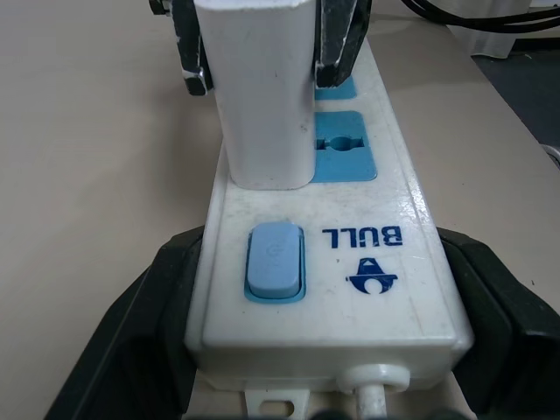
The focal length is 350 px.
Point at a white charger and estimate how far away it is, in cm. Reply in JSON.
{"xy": [262, 97], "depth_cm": 7.0}
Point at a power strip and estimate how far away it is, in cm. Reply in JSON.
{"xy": [385, 263], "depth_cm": 7.5}
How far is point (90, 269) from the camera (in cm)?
11.3
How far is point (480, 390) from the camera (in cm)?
6.6
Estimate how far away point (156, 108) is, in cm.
17.5
